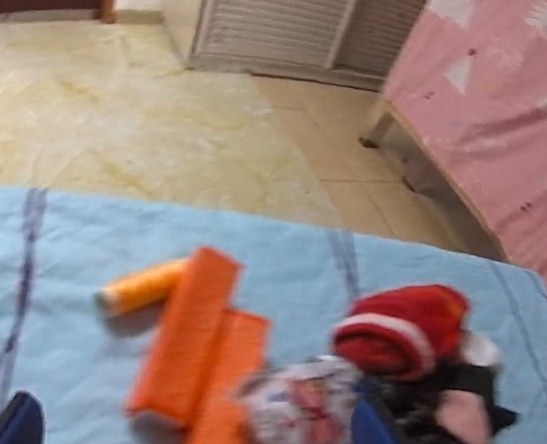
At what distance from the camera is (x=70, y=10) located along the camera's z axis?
2.177 metres

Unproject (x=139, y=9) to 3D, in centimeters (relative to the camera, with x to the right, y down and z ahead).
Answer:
(-71.6, -126.1, 234.4)

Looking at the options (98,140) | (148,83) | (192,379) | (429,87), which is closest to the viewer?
(192,379)

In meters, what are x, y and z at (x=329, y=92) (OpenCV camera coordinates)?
(0.313, -0.701, 2.369)

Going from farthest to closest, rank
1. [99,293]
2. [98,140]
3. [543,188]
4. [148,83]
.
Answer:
[148,83] > [98,140] > [543,188] > [99,293]

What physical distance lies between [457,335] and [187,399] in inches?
6.28

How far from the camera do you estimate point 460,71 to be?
1565mm

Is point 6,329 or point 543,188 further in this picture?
point 543,188

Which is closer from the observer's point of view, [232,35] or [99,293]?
[99,293]

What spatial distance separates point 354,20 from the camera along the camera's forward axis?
2.254m

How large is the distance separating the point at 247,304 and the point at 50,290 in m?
0.112

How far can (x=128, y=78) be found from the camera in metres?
1.893

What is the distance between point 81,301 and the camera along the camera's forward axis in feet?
0.730

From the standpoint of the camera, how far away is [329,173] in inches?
71.02

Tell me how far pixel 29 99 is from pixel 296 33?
4.296 ft

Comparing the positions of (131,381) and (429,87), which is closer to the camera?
(131,381)

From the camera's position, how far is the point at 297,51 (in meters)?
2.259

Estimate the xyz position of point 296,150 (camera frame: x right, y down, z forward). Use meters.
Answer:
(0.097, -0.296, 1.851)

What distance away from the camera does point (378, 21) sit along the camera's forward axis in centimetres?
231.3

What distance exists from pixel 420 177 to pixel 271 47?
0.964 meters

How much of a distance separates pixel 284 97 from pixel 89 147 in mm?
1029

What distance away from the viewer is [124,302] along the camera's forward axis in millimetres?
218

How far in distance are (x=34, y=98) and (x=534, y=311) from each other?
5.959ft
